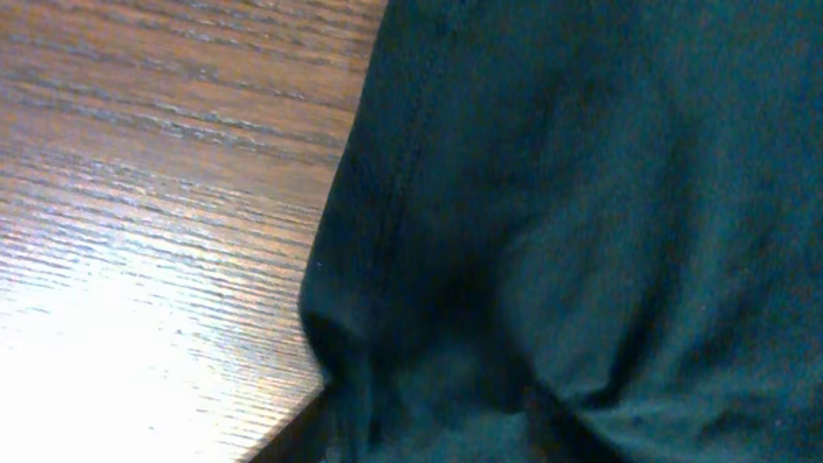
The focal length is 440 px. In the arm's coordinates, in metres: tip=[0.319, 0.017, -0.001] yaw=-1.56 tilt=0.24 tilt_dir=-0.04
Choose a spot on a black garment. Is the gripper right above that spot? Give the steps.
Black garment: pixel (595, 238)
Spot straight below the gripper: (433, 388)
Offset right in the image ~ 0.034 m
Offset up in the image ~ 0.036 m
Image right, in the arm's axes = (cos(yaw), sin(yaw)) = (cos(-1.56), sin(-1.56)) = (0.011, -1.000)
Image up, in the arm's axes = (-sin(yaw), cos(yaw)) = (1.000, 0.011)
Move = offset right * image right + offset up * image up = 0.034 * (0.011, -1.000) + 0.036 * (1.000, 0.011) = (0.036, -0.034) m
Target = tip + move = (0.319, 0.017) + (0.036, -0.034) = (0.355, -0.017) m
Distance to move = sqrt(0.036**2 + (-0.034)**2) = 0.050 m
Lined up (within 0.02 m)? 0.050 >= 0.02, so no
